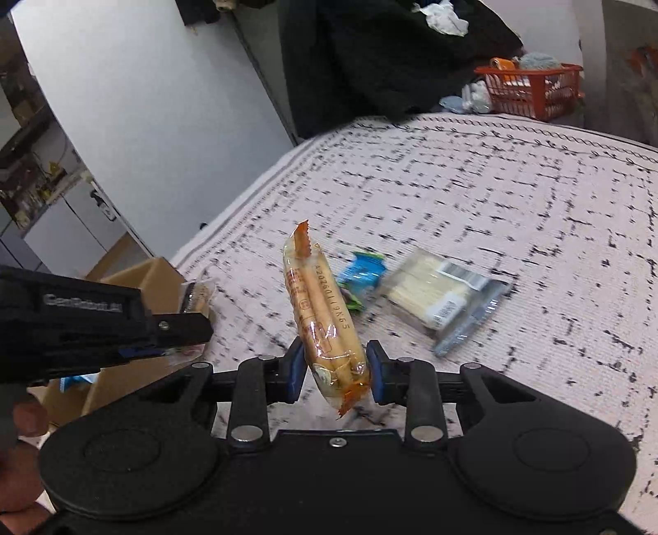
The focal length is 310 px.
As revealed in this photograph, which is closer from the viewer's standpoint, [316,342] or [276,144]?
[316,342]

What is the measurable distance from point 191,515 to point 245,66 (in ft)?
5.172

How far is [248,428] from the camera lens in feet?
0.192

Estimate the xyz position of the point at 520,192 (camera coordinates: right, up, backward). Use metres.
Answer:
(0.170, 0.074, -0.244)

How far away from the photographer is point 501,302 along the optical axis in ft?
0.603

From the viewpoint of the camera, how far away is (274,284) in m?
0.299

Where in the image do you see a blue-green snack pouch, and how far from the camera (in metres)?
(362, 274), 0.226 metres

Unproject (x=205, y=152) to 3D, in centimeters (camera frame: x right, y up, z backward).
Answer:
(-58.6, 52.6, -120.4)

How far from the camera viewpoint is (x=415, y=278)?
0.676 ft

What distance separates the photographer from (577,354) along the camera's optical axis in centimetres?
13.5

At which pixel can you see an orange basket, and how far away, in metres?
(535, 89), 0.297 metres

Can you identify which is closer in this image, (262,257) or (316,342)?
(316,342)

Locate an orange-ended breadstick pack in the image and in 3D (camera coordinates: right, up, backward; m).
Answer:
(321, 325), at (-0.007, -0.022, -0.124)

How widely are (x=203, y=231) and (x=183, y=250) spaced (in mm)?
45

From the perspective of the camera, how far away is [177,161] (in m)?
1.128

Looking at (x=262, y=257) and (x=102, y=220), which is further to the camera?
(x=102, y=220)

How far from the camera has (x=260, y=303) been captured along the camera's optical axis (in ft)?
0.942

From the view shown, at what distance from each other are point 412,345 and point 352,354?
3.62 inches

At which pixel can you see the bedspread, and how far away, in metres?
[514, 198], 0.243 metres

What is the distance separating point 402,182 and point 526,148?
15.5cm

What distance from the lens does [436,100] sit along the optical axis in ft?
1.404
